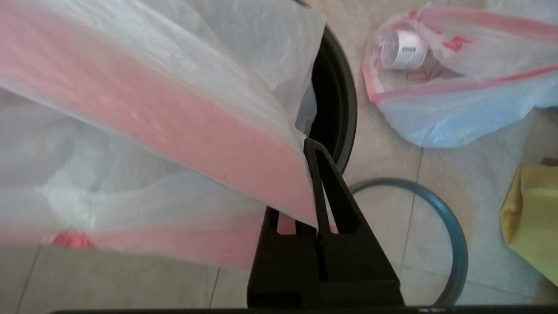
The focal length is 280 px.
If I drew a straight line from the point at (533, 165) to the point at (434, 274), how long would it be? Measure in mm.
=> 259 mm
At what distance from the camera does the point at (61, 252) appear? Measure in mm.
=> 476 mm
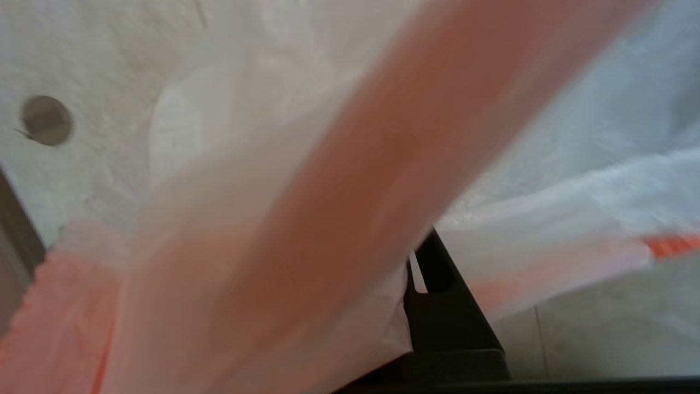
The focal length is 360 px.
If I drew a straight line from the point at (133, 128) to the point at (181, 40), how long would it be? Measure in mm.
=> 121 mm
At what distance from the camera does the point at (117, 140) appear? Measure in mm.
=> 432 mm
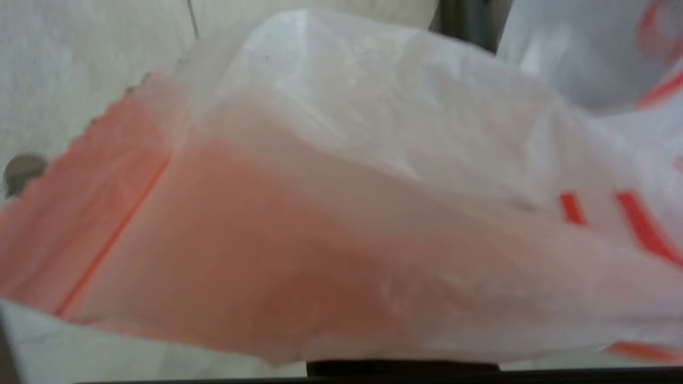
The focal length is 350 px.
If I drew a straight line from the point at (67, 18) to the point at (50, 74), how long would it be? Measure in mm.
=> 62 mm
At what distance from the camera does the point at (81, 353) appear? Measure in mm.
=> 419 mm
